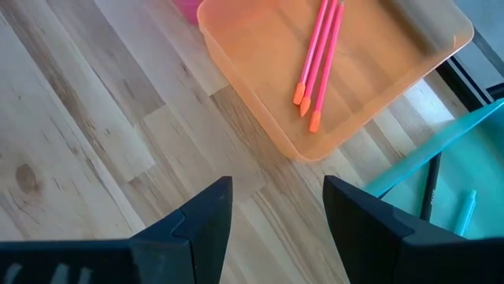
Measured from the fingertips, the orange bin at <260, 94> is 0.211 meters away.
